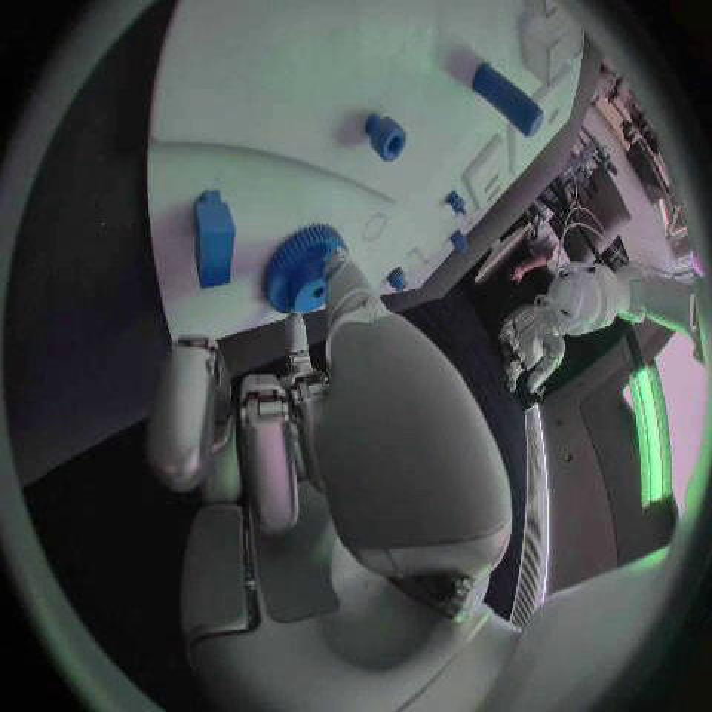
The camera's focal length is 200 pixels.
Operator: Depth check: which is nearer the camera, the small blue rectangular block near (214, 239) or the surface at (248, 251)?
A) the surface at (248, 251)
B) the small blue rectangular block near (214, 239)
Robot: B
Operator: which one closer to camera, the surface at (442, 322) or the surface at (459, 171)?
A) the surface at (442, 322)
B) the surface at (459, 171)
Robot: B
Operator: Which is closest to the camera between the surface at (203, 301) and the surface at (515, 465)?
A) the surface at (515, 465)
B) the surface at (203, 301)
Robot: B
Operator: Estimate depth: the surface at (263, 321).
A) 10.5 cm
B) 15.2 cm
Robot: B
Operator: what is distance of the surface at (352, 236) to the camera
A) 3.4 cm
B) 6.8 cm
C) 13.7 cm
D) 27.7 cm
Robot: C
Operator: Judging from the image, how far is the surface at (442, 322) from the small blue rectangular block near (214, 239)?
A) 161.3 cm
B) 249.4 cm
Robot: A
